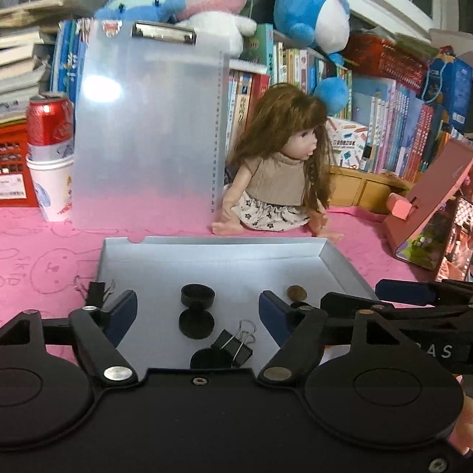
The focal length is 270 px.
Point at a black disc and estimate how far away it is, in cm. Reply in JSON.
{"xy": [196, 324], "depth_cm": 24.1}
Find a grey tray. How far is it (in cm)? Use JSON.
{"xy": [238, 268], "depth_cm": 32.0}
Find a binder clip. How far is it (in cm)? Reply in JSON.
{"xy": [230, 350], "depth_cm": 21.5}
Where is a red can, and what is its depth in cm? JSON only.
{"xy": [50, 110], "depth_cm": 27.5}
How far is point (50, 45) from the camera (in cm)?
29.0
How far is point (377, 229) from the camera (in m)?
0.482
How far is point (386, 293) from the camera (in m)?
0.176
